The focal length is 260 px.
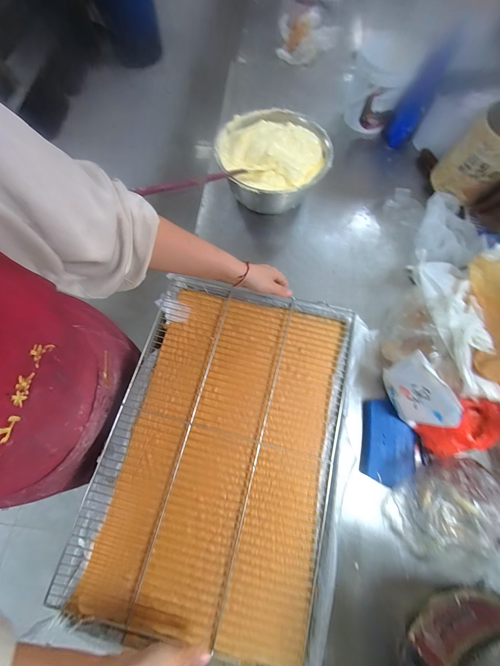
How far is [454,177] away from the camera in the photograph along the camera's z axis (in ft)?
1.90

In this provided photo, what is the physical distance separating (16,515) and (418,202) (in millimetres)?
1729

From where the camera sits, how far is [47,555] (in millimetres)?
1009

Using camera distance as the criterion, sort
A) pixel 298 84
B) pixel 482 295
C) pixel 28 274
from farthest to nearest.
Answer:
1. pixel 298 84
2. pixel 482 295
3. pixel 28 274

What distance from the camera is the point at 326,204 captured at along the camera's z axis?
2.167 ft

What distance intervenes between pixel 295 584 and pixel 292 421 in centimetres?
23.9

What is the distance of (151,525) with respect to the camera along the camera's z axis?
1.361 feet

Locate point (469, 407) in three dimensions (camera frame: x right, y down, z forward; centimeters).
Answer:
(38.6, 13.1, 45.4)

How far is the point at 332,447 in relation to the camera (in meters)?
0.46

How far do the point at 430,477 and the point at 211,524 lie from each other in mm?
362

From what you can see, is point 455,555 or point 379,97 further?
point 379,97

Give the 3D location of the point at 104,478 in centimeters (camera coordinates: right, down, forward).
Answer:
(-24.4, 24.4, 43.2)

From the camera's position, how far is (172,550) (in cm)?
41.1

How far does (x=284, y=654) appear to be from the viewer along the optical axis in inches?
14.80

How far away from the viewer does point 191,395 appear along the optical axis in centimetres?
48.6

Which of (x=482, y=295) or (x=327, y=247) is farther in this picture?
(x=327, y=247)

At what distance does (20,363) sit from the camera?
0.803 ft

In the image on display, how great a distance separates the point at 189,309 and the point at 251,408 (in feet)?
0.77

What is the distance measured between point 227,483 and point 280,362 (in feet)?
0.77

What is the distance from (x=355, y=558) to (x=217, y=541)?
237 mm

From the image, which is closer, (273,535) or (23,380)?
(23,380)

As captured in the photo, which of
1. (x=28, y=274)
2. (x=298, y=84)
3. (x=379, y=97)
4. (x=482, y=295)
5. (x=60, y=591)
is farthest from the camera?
(x=298, y=84)

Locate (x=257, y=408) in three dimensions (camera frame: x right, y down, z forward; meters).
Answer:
(0.013, 0.143, 0.483)
